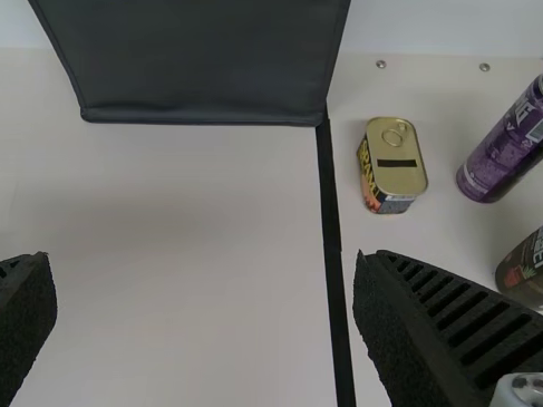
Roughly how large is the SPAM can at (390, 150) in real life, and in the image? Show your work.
Actual size ≈ 10.7 cm
Opposite edges: (386, 117), (398, 211)
Apparent size = √((398 - 386)² + (211 - 117)²) = 95 px
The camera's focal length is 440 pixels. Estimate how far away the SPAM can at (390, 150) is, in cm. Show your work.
Depth = focal length × actual size / apparent size = 440 × 10.7 / 95 = 49.6 cm
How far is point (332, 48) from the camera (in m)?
0.444
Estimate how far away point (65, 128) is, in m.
0.534
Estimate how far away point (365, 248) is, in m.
0.475
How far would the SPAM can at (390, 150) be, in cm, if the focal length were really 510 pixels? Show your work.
Depth = focal length × actual size / apparent size = 510 × 10.7 / 95 = 57.4 cm
